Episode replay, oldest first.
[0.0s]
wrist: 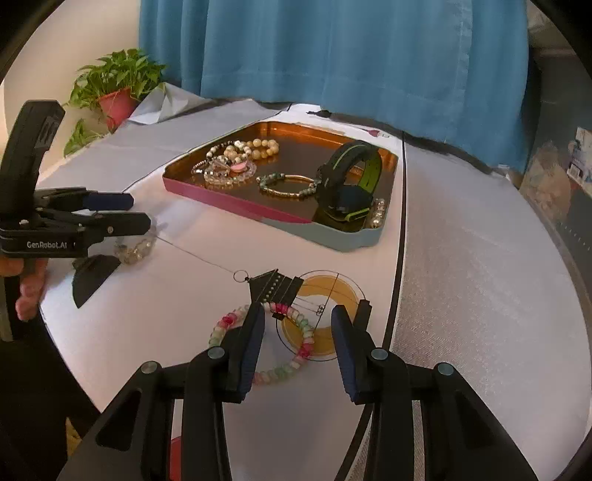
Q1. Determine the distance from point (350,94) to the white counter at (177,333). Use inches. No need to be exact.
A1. 21

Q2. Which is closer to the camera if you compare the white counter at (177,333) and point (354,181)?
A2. white counter at (177,333)

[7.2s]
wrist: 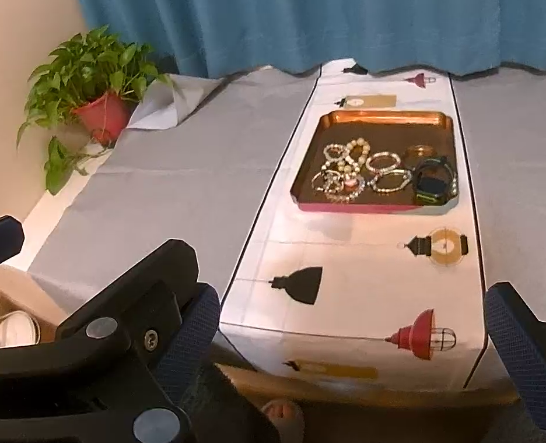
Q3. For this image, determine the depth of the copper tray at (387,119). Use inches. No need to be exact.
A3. 25

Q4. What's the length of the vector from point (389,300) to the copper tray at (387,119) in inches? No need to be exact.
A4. 15

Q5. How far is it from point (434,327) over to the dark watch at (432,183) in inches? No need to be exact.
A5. 9

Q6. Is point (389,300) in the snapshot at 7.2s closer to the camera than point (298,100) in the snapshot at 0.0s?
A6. yes

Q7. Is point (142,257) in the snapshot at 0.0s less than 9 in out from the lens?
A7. yes

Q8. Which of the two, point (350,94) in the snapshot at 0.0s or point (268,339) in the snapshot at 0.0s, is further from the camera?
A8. point (350,94) in the snapshot at 0.0s

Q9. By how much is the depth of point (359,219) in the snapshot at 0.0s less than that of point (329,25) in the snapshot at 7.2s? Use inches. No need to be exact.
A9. 22

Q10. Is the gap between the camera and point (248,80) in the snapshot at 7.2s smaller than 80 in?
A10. yes

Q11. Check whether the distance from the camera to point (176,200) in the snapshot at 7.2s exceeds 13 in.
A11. yes

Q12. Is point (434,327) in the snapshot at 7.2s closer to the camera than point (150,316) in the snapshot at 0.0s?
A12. no

